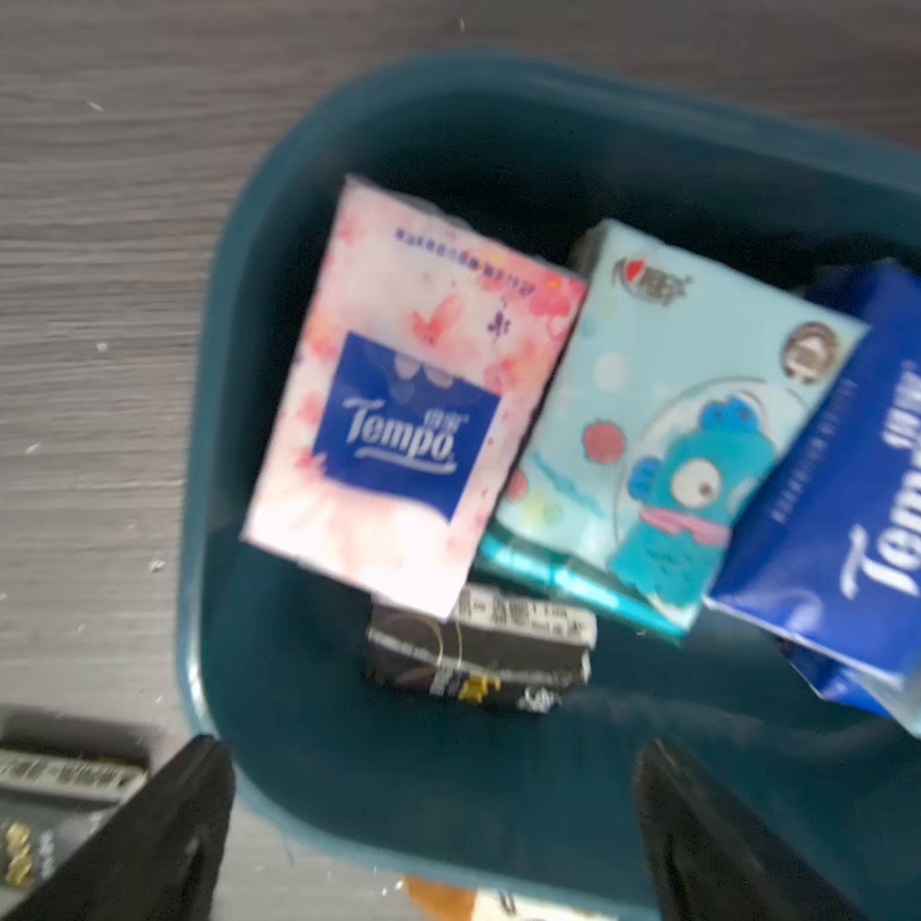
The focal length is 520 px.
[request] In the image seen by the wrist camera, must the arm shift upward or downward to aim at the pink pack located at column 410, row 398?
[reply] Up
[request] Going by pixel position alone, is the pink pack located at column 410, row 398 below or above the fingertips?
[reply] Above
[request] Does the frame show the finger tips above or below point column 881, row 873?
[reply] Above
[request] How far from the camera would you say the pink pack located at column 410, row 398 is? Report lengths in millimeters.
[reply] 102 mm
